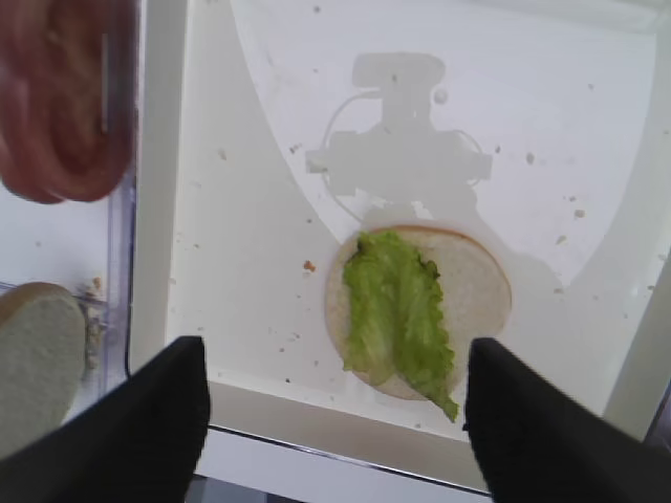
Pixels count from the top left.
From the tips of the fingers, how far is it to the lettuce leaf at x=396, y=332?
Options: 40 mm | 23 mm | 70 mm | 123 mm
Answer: 123 mm
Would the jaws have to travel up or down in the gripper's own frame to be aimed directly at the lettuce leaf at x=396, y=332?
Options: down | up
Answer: down
